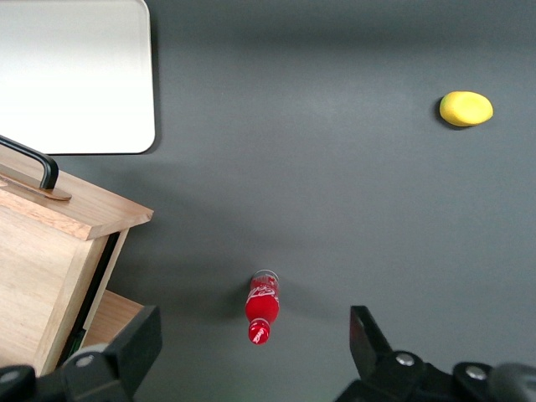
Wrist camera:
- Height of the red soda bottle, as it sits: 7.4 inches
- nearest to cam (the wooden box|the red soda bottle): the wooden box
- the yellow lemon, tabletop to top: 2.1 inches
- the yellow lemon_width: 2.2 inches
